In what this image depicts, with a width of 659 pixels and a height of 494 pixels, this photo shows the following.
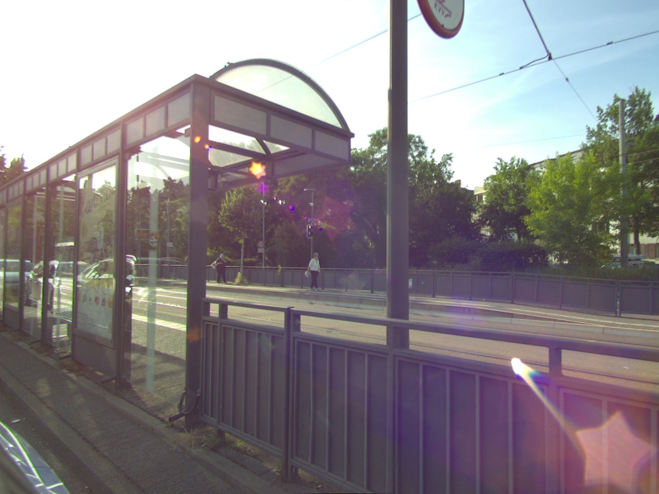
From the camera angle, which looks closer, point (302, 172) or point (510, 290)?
point (302, 172)

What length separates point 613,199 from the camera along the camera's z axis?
23066mm

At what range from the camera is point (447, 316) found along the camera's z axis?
11.3 m

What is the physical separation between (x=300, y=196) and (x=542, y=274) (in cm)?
1615

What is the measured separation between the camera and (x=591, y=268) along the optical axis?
67.7ft

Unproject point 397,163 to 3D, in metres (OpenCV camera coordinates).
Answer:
(0.32, -0.38, 1.89)

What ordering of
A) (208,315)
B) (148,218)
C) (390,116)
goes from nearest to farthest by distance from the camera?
(390,116), (148,218), (208,315)

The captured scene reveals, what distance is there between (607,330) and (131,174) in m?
9.47

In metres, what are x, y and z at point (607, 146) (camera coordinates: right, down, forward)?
(23.43, -8.26, 33.63)

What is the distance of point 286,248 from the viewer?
104ft

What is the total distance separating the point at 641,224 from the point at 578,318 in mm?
33032

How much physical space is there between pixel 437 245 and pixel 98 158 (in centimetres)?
2553

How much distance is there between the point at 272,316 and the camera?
455 inches

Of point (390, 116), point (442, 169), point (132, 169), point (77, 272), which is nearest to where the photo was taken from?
point (390, 116)

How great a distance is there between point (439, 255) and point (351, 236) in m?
7.30

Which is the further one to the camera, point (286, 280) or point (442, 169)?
point (442, 169)

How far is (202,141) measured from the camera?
122 inches

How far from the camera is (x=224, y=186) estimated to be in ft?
20.1

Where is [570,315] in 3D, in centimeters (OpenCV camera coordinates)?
(614, 170, 1021)

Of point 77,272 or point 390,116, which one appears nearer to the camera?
point 390,116

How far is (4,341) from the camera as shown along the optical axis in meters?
6.80

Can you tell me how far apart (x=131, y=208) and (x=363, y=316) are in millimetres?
8403

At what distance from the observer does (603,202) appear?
2269 cm
